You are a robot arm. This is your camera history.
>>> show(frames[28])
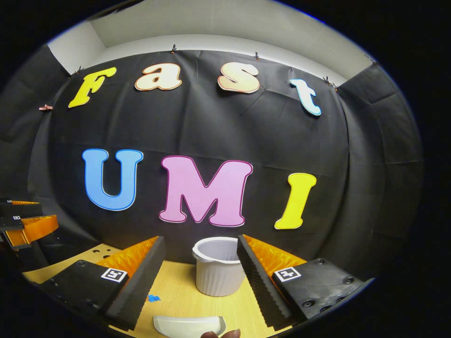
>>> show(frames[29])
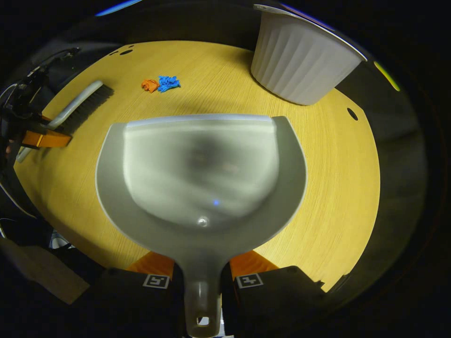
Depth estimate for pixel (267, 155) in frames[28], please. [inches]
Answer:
Roughly 23.3 inches.
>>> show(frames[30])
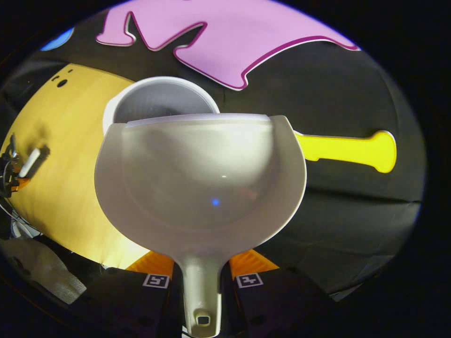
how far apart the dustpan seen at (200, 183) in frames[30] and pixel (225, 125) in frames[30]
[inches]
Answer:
Roughly 3.0 inches.
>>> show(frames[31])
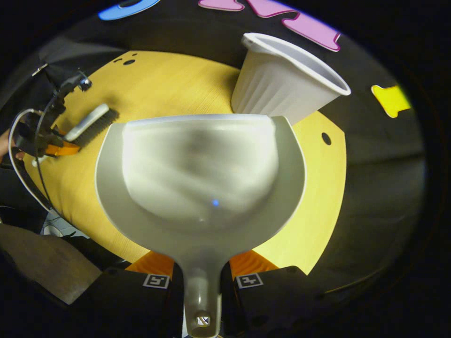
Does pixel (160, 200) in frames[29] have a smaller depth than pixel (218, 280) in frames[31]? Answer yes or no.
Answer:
No.
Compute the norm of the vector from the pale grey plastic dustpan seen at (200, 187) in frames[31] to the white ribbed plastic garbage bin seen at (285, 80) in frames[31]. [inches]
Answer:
Roughly 9.9 inches.
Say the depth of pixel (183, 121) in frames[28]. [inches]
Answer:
Roughly 20.9 inches.
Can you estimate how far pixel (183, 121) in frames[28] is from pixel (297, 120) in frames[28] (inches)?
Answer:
Roughly 19.8 inches.
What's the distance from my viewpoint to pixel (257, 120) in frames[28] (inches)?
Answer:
Roughly 22.7 inches.
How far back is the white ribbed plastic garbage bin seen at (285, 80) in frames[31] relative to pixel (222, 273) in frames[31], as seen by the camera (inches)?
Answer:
Roughly 5.2 inches.
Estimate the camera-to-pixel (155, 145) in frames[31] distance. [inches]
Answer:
Roughly 6.0 inches.
